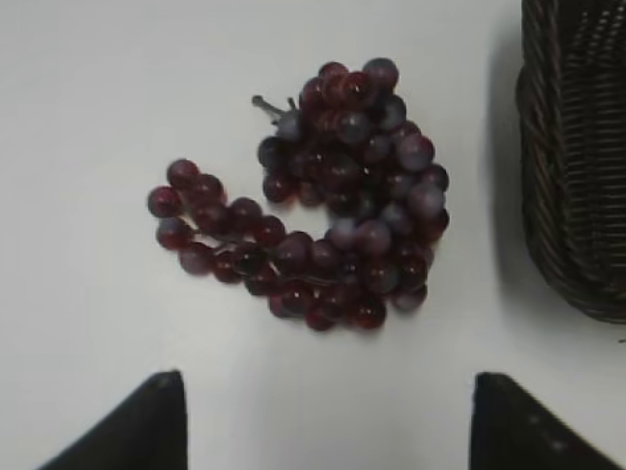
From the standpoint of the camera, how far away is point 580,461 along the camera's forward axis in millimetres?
86

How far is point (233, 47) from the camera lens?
1.107 feet

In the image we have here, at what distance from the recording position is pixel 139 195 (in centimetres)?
32.7

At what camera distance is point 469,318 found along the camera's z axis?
327 mm

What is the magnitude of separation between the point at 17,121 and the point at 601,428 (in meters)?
0.328

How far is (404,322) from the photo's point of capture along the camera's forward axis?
0.325m

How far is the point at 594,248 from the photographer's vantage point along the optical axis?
340 millimetres

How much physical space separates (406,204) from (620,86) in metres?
0.144

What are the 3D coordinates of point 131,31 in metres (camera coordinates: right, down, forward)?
(-0.092, -0.104, 0.335)

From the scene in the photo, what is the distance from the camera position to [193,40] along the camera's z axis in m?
0.336

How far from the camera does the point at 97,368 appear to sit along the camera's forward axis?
1.033ft

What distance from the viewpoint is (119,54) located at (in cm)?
33.3

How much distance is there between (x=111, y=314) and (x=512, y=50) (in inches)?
9.72

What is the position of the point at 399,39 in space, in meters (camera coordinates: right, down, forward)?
(0.045, -0.102, 0.342)

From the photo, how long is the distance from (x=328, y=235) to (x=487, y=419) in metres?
0.204

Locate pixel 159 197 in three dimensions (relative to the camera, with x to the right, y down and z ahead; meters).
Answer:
(-0.075, -0.018, 0.317)

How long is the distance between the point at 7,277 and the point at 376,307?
17.9 centimetres

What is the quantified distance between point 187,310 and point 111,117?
0.104m
